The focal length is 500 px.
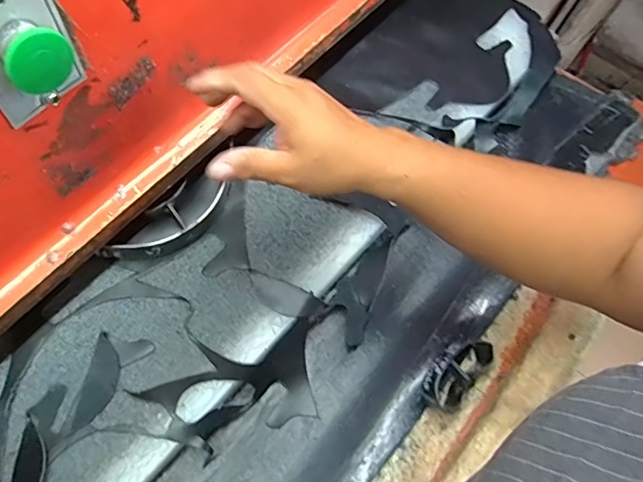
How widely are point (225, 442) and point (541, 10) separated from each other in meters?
1.950

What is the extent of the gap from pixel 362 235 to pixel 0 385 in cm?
37.0

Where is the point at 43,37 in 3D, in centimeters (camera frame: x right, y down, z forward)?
(-15.4, -11.3, 26.2)

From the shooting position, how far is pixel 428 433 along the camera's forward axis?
0.466 m

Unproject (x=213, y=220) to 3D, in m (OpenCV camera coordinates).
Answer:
(-0.113, -0.021, 0.511)

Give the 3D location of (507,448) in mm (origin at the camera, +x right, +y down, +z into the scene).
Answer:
(107, 120, 297)

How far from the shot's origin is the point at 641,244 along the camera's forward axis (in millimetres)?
357

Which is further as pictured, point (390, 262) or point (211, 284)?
point (390, 262)

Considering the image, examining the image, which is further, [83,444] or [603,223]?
[83,444]

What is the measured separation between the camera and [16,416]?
0.410 meters

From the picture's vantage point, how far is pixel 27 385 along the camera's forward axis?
0.423m

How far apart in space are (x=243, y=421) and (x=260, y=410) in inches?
0.74

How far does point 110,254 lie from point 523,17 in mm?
597

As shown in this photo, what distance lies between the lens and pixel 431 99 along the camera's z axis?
61.7 cm

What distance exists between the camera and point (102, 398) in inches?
16.83

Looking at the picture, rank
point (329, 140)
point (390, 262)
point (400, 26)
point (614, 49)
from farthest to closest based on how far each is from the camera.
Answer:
point (614, 49) > point (400, 26) > point (390, 262) > point (329, 140)

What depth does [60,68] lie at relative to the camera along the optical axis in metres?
0.283

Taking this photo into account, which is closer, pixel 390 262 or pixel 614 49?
pixel 390 262

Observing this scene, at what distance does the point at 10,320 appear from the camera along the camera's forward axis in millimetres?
397

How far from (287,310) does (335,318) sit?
6.0cm

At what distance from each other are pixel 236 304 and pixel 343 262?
0.382 ft

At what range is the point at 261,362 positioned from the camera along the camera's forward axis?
456mm

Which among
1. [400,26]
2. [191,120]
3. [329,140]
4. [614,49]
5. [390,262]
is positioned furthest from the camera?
[614,49]
